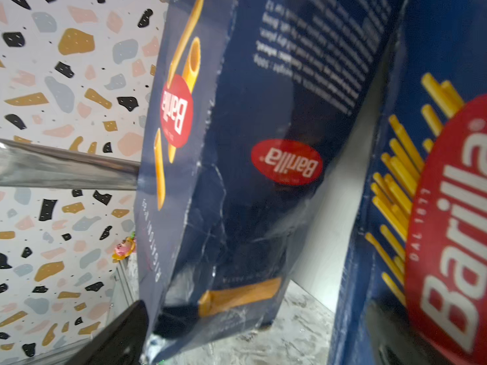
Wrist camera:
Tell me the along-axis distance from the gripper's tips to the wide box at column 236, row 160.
1.3 cm
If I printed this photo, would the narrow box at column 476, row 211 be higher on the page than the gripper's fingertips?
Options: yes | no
yes
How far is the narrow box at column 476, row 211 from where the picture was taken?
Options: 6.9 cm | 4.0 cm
6.9 cm
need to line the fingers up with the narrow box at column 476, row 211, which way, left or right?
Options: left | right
right
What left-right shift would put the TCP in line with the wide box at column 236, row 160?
Left 0.8 cm
